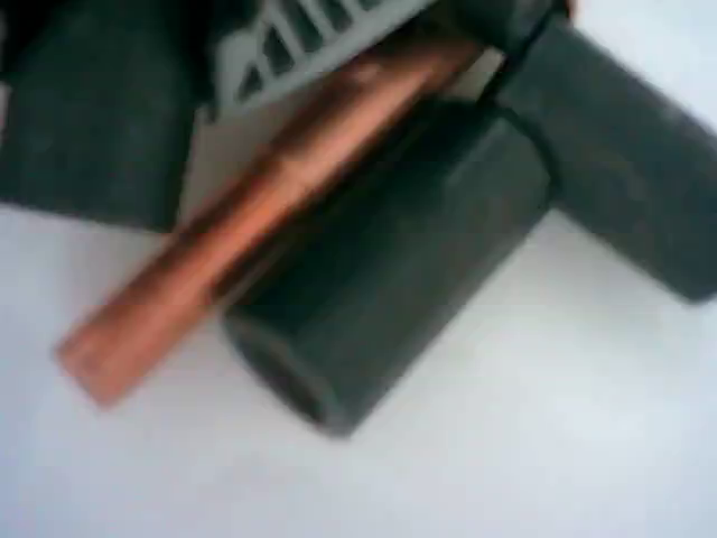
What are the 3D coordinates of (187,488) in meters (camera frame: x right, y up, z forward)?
(-0.056, -0.077, 0.173)

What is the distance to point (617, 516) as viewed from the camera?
6.47 inches

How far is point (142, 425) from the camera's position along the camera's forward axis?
0.17 metres

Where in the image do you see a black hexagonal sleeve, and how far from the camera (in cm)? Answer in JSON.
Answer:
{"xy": [392, 257], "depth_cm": 10.5}

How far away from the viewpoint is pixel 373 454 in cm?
16.6

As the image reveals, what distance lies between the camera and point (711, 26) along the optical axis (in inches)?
5.43

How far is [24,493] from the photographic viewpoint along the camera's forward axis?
178 millimetres

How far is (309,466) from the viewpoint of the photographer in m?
0.17

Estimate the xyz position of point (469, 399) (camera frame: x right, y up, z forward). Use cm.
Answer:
(3.7, -4.4, 16.1)

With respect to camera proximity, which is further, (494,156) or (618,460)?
(618,460)

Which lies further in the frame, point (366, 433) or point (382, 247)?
point (366, 433)

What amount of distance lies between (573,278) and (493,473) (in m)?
0.07

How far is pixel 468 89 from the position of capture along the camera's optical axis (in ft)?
0.47

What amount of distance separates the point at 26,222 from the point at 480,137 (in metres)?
0.14

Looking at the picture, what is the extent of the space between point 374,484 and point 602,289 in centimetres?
9.5

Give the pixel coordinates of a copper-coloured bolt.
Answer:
(259, 213)

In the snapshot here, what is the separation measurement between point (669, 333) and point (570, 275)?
34 mm

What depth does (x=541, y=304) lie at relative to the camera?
6.05 inches
